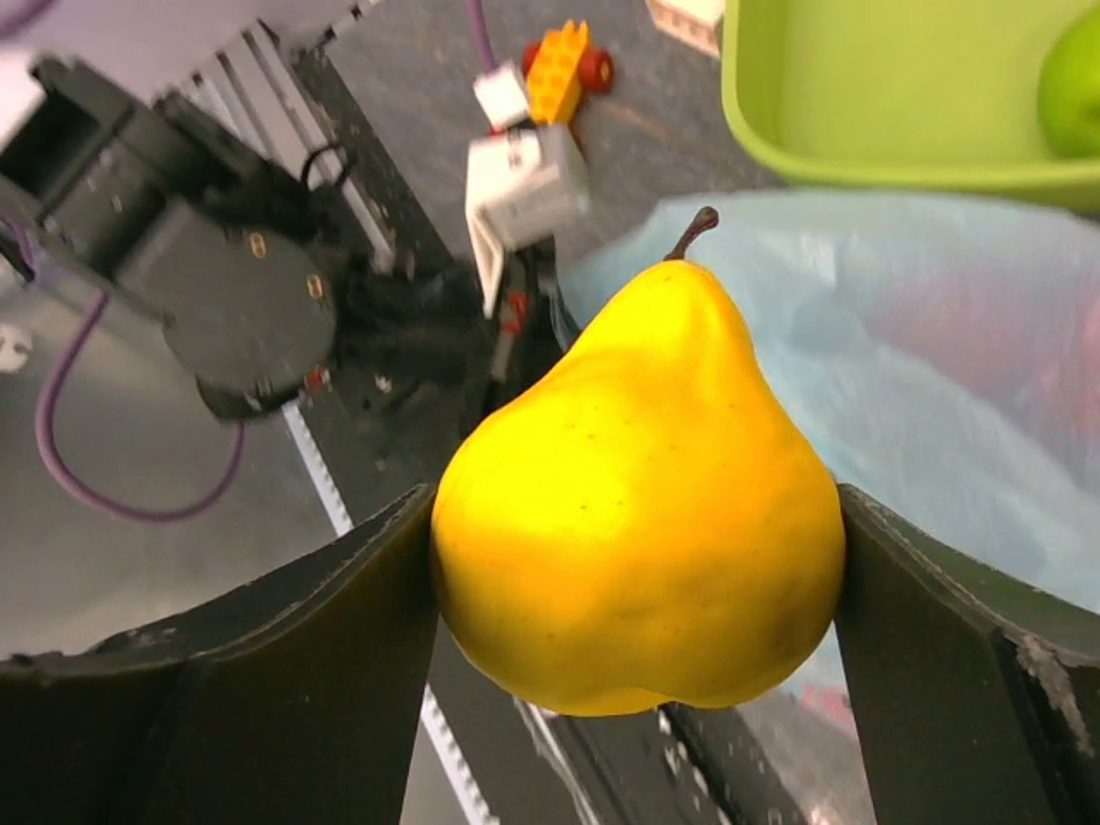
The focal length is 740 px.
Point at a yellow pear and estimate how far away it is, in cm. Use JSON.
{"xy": [641, 499], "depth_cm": 10.9}
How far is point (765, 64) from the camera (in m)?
0.44
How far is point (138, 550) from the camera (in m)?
0.53
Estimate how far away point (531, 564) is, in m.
0.11
